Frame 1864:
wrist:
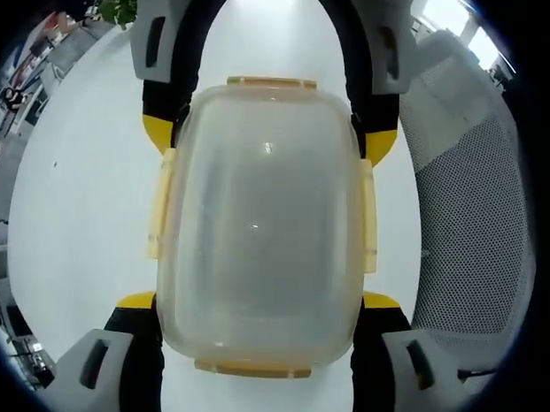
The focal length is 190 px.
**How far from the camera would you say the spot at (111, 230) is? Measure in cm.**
15.0 cm

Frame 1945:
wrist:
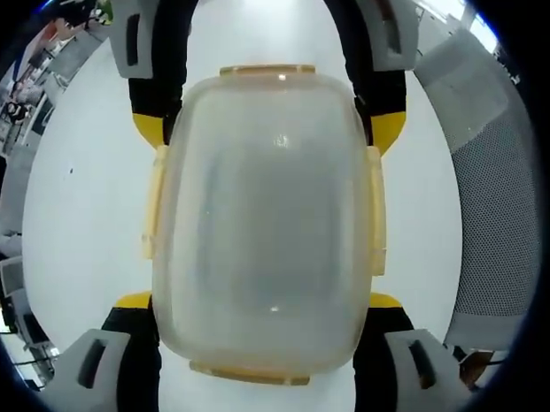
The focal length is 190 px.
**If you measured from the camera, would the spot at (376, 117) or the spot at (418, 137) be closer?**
the spot at (376, 117)

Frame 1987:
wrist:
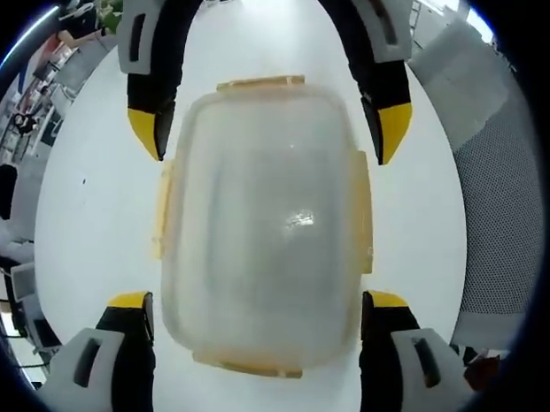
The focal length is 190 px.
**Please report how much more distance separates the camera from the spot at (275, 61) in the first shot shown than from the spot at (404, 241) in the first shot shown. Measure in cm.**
4.9 cm

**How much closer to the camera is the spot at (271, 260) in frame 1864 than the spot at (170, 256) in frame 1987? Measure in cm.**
8.4 cm

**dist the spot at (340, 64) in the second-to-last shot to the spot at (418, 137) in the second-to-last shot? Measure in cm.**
13.4 cm

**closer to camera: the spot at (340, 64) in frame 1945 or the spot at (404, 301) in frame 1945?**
the spot at (404, 301) in frame 1945

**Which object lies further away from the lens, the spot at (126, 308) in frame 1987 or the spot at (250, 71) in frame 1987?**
the spot at (250, 71) in frame 1987

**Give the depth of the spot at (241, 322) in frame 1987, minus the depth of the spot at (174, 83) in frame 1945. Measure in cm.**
7.7 cm

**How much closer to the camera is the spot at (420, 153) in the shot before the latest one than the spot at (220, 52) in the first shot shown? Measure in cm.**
5.8 cm

